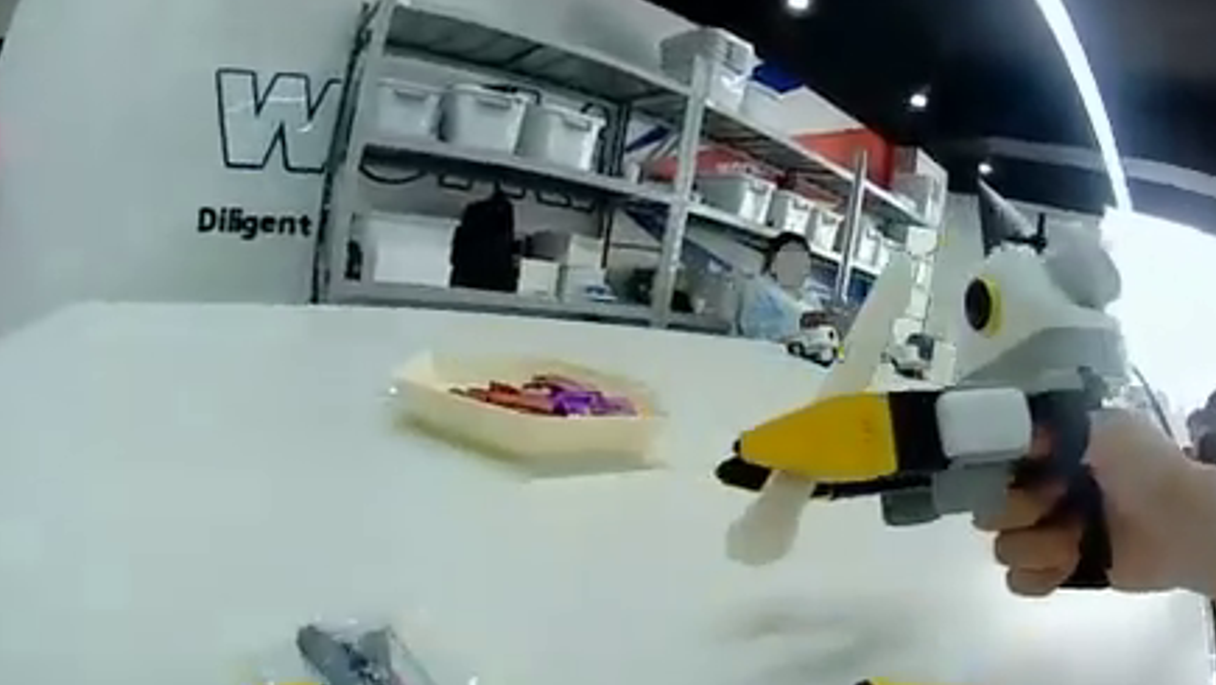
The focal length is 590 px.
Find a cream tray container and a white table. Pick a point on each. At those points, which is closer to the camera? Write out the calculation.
Cream tray container: pixel (529, 417), depth ≈ 34.6 cm
White table: pixel (102, 543), depth ≈ 18.2 cm
Comparison: 18.2 < 34.6
Closer: white table
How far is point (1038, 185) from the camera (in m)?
3.927
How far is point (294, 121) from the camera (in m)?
2.079
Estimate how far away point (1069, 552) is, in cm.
17.9
